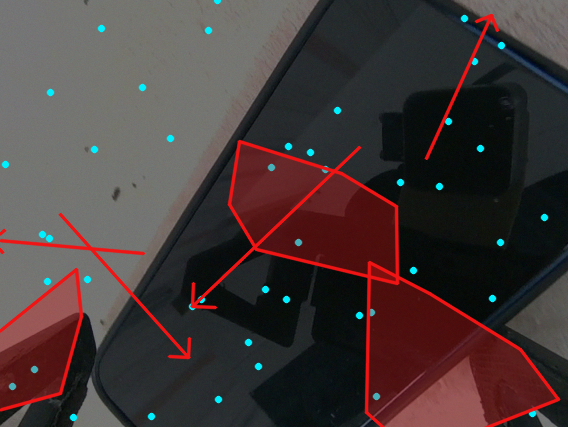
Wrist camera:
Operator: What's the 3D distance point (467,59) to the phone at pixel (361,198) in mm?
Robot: 39
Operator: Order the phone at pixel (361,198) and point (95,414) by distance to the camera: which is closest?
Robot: phone at pixel (361,198)
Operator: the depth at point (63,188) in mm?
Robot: 131
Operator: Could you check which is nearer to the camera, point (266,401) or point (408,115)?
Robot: point (408,115)
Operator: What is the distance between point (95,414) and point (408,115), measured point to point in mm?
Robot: 149
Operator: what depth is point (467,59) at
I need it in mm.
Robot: 86
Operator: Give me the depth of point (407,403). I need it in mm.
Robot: 99
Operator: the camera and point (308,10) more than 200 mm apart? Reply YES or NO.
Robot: NO
